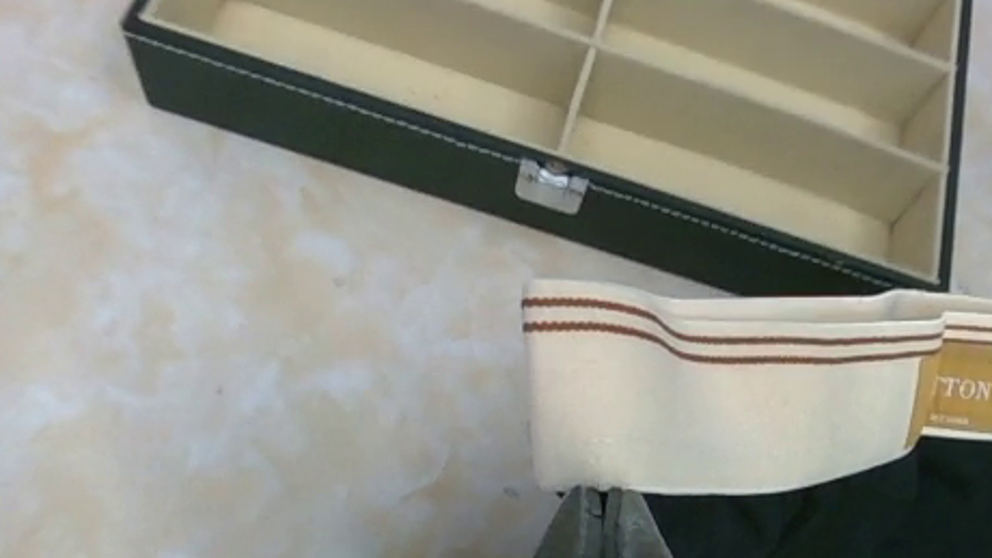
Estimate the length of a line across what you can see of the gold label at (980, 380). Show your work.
Real size ~ 2.2 cm
Edges: (975, 432), (984, 348)
Size in the image = sqrt((984 - 975)**2 + (432 - 348)**2) = 84 px
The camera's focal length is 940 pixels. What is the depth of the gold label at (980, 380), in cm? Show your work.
Distance from the camera = focal length * real size / size in the image = 940 * 2.2 / 84 = 24.6 cm
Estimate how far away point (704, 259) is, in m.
0.397
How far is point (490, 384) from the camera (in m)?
0.375
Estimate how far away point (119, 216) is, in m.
0.365
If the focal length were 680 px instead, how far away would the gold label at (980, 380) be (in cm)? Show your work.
Distance from the camera = focal length * real size / size in the image = 680 * 2.2 / 84 = 17.8 cm
